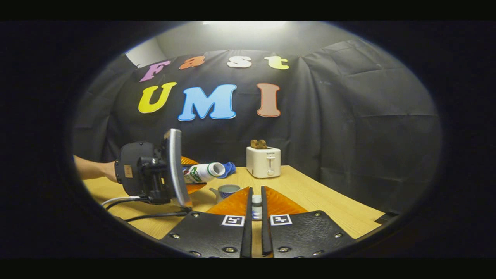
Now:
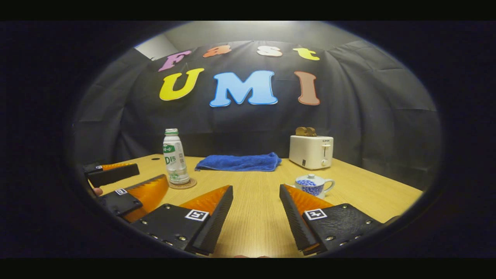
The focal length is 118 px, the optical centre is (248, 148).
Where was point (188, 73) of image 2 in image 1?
[163, 86]
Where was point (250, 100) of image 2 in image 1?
[211, 114]
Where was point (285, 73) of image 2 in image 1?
[248, 86]
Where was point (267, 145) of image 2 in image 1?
[226, 155]
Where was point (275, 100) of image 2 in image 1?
[233, 115]
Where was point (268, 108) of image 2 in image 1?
[227, 121]
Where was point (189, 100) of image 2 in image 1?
[162, 113]
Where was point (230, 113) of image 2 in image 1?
[194, 127]
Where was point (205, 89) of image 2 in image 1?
[175, 103]
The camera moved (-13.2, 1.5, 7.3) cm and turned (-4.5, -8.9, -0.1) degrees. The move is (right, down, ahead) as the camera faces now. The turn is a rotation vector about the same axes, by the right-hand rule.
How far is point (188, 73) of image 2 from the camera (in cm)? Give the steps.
Same point in image 1: (163, 86)
Lens distortion: too large to triangulate
Depth by eye ≈ 55.0 cm
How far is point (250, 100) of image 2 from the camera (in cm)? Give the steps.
Same point in image 1: (211, 114)
Lens distortion: too large to triangulate
Depth by eye ≈ 60.2 cm
